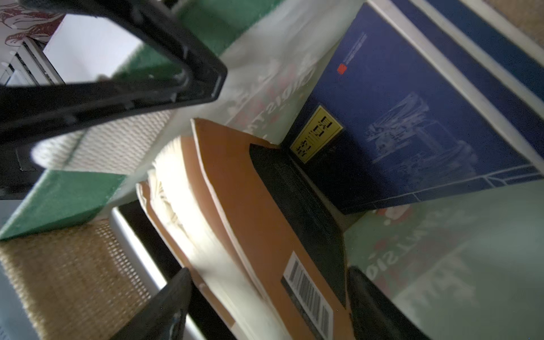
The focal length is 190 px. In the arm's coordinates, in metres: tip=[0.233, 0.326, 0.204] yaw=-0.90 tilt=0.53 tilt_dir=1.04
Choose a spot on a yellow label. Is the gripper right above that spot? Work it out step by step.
Yellow label: at (322, 128)
Where the gripper would land: (271, 276)
Error right in the image ≈ 0.030 m
Error up in the image ≈ 0.092 m
Image right, in the arm's axes = (cos(yaw), sin(yaw)) = (cos(-0.90), sin(-0.90)) = (0.622, -0.783)
Image up, in the arm's axes = (-sin(yaw), cos(yaw)) = (0.783, 0.622)
Move = error right × image right + error up × image up = 0.030 × (0.622, -0.783) + 0.092 × (0.783, 0.622) = (0.091, 0.034) m
Goal = tip + move = (0.233, 0.326) + (0.091, 0.034) = (0.324, 0.360) m
Length of the move = √(0.091² + 0.034²) = 0.097 m
Lined up (within 0.02 m)? 0.097 ≥ 0.02, so no
